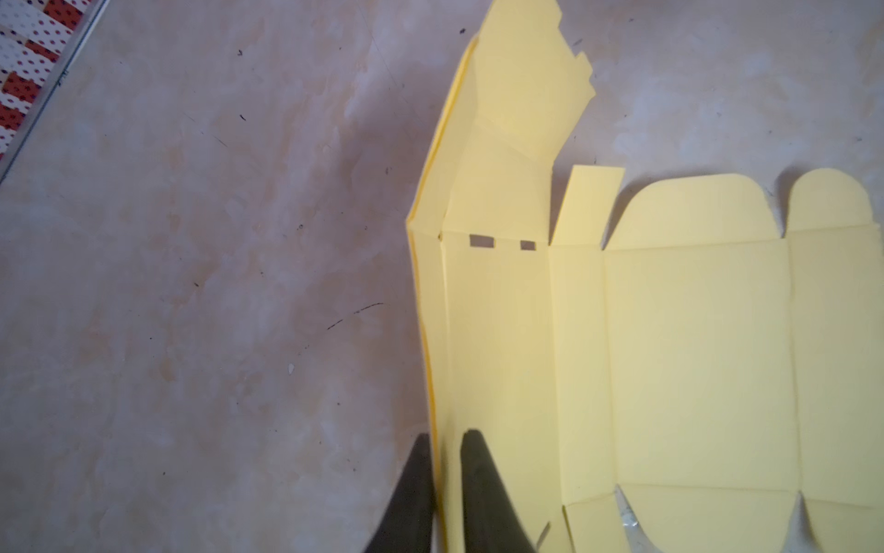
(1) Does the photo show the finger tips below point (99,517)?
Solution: no
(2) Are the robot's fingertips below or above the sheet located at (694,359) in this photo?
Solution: below
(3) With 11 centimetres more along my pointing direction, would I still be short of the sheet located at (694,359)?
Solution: no
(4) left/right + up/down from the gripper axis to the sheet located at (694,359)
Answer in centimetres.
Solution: right by 14.8, down by 3.9
